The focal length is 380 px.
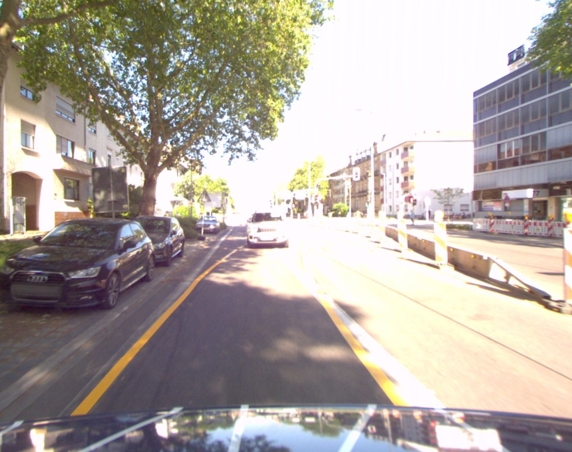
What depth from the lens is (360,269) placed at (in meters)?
10.9

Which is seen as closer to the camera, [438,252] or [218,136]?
[438,252]

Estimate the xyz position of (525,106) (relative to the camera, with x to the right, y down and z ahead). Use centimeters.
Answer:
(2495, -1270, 4287)

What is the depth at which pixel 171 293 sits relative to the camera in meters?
7.85

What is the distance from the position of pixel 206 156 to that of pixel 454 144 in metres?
58.7

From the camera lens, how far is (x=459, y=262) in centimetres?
1020

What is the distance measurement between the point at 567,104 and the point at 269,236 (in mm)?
35713

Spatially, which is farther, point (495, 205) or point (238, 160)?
point (495, 205)

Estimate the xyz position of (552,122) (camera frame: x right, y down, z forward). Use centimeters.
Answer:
(2556, -1018, 3975)

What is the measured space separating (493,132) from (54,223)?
48.1m

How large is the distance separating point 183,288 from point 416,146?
69.4 metres

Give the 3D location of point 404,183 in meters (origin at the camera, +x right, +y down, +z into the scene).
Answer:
(21.50, -8.02, 73.11)

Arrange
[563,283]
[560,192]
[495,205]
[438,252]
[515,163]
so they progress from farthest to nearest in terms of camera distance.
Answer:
[495,205], [515,163], [560,192], [438,252], [563,283]

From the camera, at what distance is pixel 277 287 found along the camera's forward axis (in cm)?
850

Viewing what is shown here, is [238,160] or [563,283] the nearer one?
[563,283]

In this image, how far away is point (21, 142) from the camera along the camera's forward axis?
21.7 meters

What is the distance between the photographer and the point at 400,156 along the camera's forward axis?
247 ft

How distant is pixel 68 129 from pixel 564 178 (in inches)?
1742

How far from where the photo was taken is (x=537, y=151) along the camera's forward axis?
41565 mm

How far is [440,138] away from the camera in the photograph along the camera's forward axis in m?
71.1

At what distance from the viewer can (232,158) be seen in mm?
25503

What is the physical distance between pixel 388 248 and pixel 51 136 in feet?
79.2

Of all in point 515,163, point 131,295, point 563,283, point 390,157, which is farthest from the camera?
point 390,157
